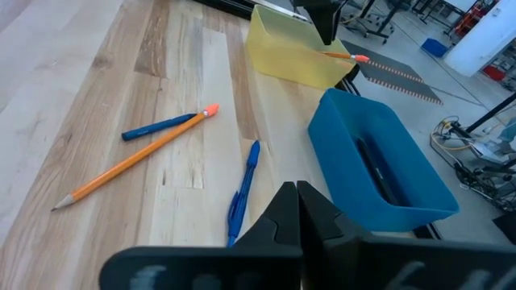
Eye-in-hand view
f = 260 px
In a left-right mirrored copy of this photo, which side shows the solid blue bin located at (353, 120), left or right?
Left.
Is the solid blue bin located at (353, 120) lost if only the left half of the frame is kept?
Yes.
